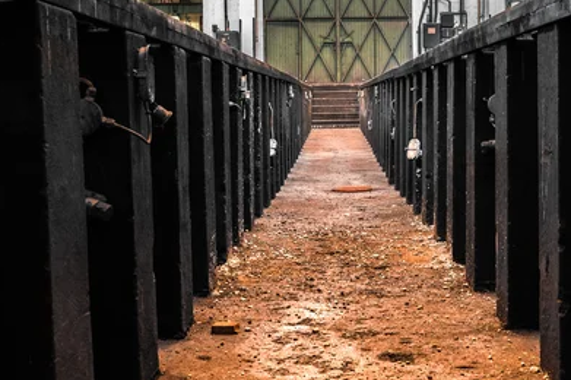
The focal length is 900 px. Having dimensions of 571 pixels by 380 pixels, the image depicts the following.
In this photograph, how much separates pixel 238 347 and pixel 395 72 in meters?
7.90

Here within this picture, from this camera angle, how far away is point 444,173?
752 cm

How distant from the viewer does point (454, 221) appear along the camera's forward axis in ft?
21.5

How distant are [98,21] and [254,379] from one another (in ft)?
5.45

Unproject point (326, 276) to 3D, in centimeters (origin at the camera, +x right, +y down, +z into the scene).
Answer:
(29, 61, 625)

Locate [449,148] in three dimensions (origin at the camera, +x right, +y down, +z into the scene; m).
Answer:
(1.21, -0.31, 6.58)

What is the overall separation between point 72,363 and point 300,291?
3.01 meters

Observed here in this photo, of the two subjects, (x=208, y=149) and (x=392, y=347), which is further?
(x=208, y=149)

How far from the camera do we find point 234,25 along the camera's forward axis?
23716 millimetres

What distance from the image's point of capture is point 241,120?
25.6ft

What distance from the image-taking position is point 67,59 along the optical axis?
2903mm

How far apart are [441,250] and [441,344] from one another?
2.73 metres

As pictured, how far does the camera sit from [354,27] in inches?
955

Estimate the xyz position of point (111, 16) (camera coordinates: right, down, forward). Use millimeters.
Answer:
(-660, -659, 3447)

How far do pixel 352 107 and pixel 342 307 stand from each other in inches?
756

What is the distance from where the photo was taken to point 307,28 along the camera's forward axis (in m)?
24.3

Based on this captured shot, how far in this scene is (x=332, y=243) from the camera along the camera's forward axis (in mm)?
7726

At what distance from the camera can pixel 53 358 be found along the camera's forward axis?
2.71m

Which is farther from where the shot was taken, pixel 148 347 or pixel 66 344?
pixel 148 347

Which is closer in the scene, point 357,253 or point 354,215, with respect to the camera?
point 357,253

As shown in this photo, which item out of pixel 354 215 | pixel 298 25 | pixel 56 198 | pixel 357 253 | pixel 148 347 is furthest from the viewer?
pixel 298 25

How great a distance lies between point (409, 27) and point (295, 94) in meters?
8.83

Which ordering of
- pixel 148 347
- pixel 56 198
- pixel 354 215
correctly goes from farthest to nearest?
1. pixel 354 215
2. pixel 148 347
3. pixel 56 198
